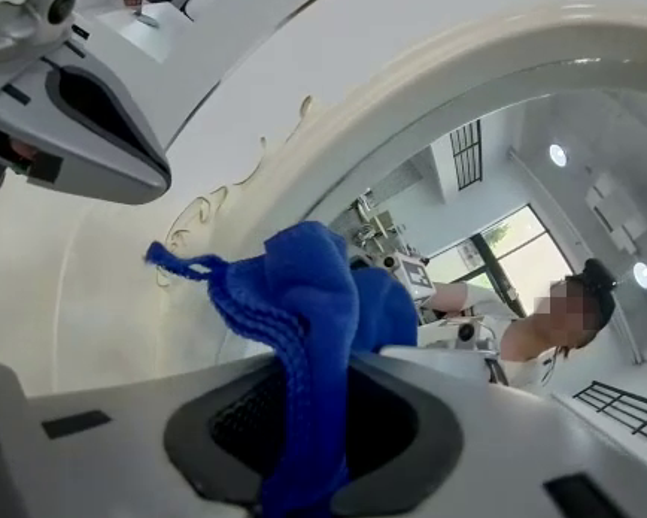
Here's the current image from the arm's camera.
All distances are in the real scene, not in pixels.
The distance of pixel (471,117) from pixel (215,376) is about 229 millimeters.
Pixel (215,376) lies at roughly 74 millimeters from the camera.
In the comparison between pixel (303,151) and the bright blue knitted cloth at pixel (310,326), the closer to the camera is the bright blue knitted cloth at pixel (310,326).
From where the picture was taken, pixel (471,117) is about 138 millimeters away.
